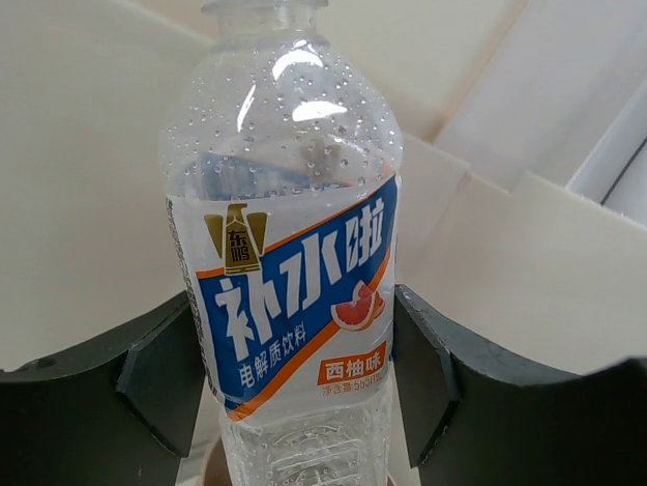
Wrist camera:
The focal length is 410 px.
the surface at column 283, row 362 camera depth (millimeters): 104
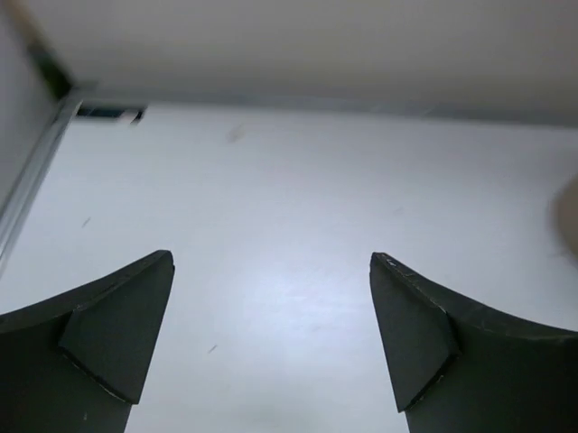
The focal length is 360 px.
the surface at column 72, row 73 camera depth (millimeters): 604
